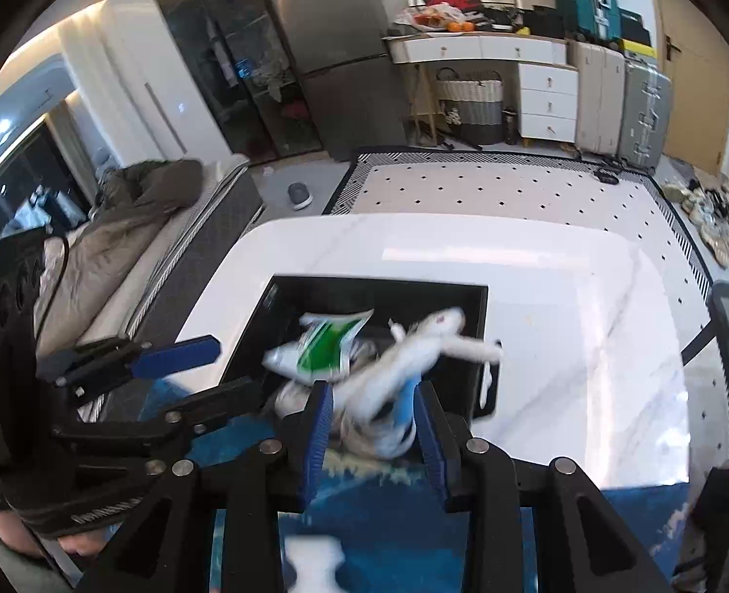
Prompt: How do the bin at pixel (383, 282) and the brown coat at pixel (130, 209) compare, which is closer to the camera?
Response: That's the bin.

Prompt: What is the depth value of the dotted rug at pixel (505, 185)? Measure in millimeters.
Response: Depth: 1223 millimeters.

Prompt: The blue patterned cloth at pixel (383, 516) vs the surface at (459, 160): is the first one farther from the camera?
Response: no

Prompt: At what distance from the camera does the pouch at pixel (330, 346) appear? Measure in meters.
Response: Maybe 0.191 meters.

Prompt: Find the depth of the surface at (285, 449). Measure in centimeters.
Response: Around 7.4 centimeters.

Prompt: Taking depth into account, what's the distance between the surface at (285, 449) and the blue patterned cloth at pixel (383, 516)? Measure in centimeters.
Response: Just about 13.8 centimeters.

